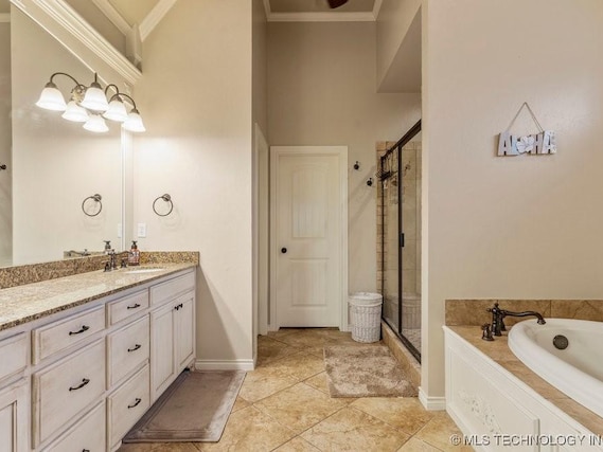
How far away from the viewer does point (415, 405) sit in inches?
76.0

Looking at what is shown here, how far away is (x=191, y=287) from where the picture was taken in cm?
234

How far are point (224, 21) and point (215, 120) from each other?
801 millimetres

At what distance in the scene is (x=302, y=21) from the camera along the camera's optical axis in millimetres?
3412

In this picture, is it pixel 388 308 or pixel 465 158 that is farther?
pixel 388 308

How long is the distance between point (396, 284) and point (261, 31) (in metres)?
2.82

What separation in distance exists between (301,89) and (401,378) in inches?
119

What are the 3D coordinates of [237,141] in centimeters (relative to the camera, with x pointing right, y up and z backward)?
(-51, 68, -245)

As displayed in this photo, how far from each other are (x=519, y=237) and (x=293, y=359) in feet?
6.44

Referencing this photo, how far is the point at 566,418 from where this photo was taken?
0.99m

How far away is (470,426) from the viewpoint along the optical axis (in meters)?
1.57

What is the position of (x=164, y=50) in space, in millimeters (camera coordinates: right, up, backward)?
(-1111, 1431, -2475)

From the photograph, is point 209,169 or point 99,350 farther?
point 209,169

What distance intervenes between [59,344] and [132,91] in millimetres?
2086

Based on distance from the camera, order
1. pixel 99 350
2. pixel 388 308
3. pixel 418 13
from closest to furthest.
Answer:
1. pixel 99 350
2. pixel 418 13
3. pixel 388 308

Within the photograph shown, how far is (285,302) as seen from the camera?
11.3 ft

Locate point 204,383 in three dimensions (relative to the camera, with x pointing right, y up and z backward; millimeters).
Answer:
(-714, -1157, -2227)

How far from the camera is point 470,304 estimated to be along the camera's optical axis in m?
1.88

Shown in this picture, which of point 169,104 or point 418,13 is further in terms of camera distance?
point 169,104

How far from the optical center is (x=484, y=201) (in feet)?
6.14

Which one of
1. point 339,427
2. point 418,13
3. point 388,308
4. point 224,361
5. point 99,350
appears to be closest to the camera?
point 99,350

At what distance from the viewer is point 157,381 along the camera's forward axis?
1.85 meters

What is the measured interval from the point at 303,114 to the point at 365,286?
6.72ft
